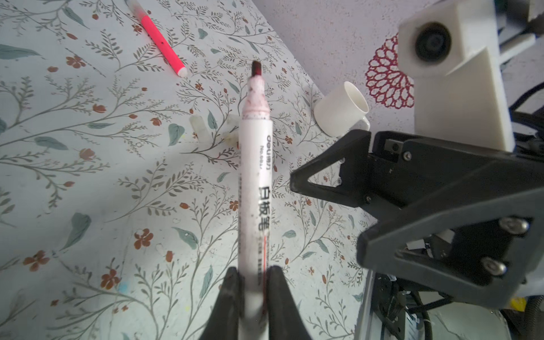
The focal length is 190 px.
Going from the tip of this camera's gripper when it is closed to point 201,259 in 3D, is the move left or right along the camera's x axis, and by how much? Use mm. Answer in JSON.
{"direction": "left", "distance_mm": 57}

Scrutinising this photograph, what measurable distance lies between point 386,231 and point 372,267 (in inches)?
0.71

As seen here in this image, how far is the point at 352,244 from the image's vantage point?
0.346m

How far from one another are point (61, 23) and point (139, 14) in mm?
99

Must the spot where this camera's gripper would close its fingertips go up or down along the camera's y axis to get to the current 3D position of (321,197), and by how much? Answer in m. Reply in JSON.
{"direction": "up", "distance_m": 0.027}

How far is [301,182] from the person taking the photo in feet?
0.513

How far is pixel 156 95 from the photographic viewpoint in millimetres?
253

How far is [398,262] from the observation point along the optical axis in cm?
8.8

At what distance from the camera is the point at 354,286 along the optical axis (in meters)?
0.307

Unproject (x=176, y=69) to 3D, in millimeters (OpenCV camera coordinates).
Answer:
(-117, -135, 280)

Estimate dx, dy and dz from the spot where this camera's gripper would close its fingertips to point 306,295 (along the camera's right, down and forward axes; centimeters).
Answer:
(6.8, 10.7, 15.8)

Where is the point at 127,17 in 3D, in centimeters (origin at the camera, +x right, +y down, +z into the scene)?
(-18.9, -20.9, 28.2)

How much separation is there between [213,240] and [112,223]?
9.7 cm

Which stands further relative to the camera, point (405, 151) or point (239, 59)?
point (239, 59)

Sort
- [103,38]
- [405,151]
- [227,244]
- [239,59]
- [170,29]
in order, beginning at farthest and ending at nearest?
1. [239,59]
2. [170,29]
3. [103,38]
4. [227,244]
5. [405,151]

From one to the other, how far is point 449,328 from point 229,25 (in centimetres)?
75.9

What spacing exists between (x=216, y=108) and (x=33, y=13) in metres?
0.219

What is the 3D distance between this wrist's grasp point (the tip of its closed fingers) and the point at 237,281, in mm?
15

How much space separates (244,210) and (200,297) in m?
0.150

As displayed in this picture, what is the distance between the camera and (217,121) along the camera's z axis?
0.954 ft

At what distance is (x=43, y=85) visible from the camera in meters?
0.188

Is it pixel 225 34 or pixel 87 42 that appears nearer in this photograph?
pixel 87 42

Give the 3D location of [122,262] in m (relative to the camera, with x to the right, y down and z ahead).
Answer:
(-0.116, 0.078, 0.167)

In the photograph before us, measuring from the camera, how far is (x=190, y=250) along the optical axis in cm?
20.0

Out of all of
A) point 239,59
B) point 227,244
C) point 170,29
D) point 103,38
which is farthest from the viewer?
point 239,59

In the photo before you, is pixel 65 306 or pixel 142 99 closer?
pixel 65 306

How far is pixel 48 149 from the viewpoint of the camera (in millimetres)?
170
